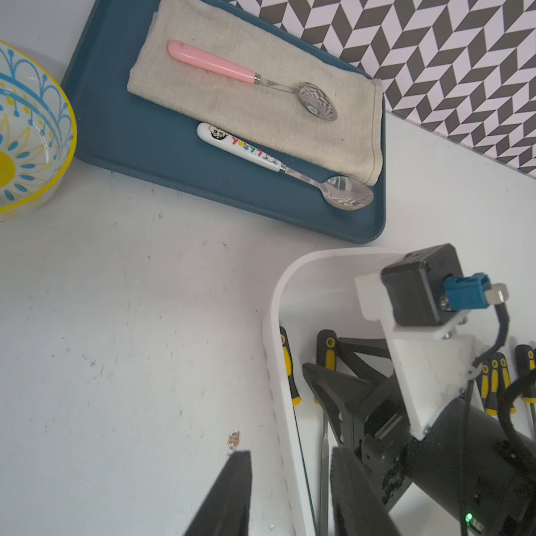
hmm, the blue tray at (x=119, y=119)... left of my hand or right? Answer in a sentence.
Measured against the claw, the blue tray at (x=119, y=119) lies left.
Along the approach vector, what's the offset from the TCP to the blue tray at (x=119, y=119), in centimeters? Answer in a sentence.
In the gripper's forward direction, the gap from the tips to the blue tray at (x=119, y=119) measures 25.1 centimeters.
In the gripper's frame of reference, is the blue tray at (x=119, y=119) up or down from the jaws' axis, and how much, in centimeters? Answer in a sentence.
The up/down offset of the blue tray at (x=119, y=119) from the tool axis, in gripper coordinates, is 8.9 centimeters up.
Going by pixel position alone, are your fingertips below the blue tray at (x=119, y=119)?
Yes.
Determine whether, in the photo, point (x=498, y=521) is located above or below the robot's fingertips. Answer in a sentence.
In the photo, point (x=498, y=521) is below the robot's fingertips.
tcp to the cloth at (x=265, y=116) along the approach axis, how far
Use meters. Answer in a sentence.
The fingertips would draw even with the cloth at (x=265, y=116) after a forward move of 0.302 meters.
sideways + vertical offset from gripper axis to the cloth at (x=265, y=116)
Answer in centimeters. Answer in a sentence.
To line the gripper up with the cloth at (x=265, y=116) in its own frame, it should move 0.4 centimeters left and 9.2 centimeters up.
